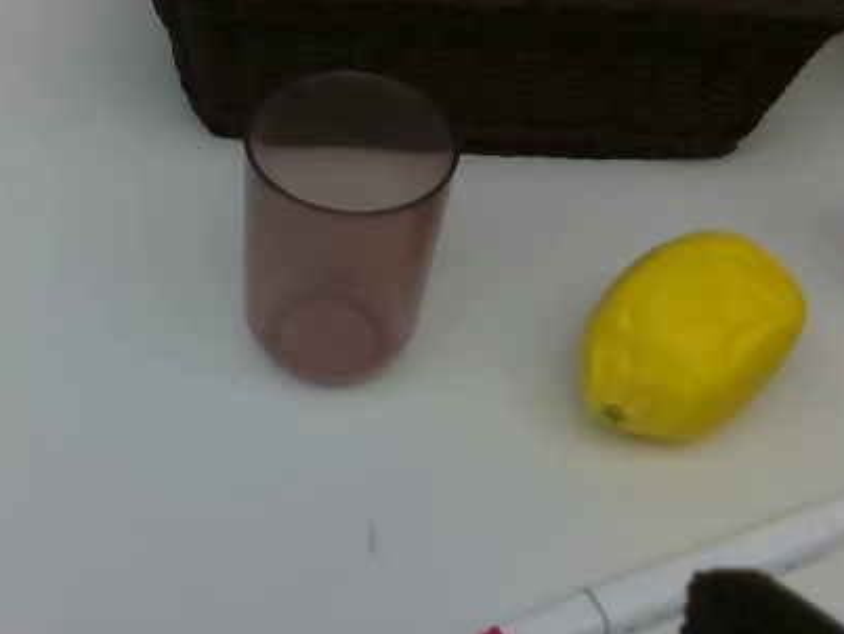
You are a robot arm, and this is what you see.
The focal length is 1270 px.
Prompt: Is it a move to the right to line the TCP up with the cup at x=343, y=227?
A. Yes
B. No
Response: A

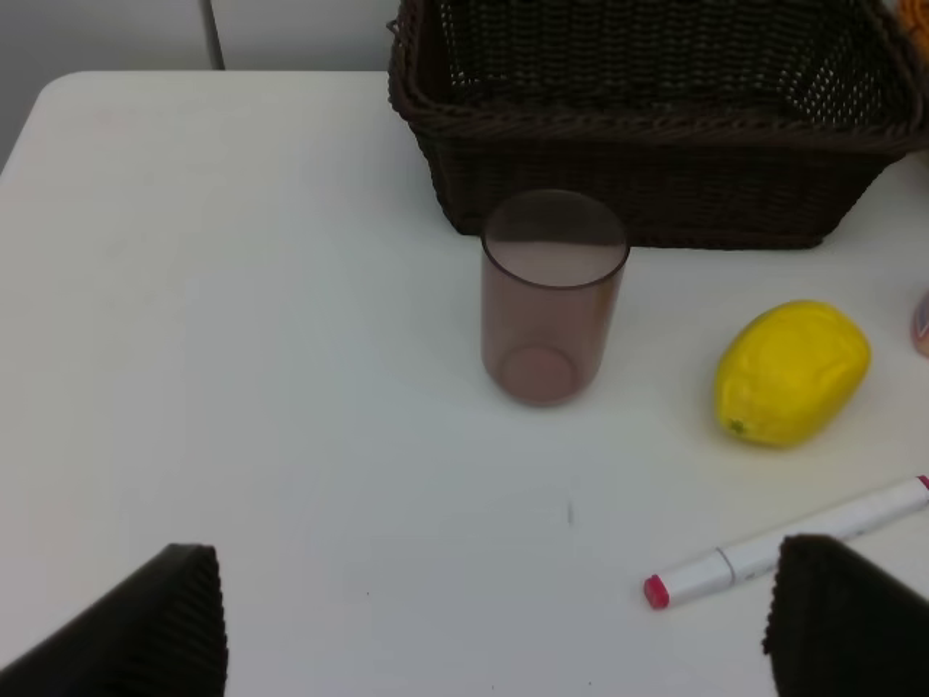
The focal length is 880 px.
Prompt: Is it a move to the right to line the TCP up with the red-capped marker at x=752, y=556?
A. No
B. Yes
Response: B

